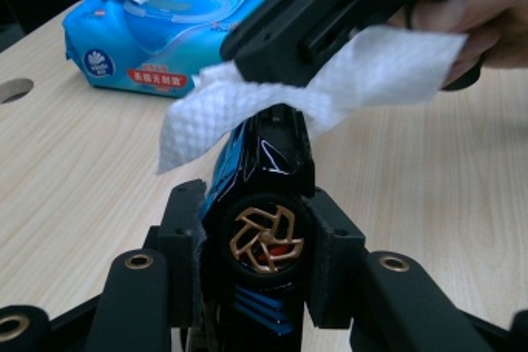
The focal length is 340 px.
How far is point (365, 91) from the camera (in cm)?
10.8
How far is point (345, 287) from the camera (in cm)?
7.3
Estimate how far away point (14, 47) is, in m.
0.44
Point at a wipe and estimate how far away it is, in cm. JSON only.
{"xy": [388, 70], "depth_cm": 10.4}
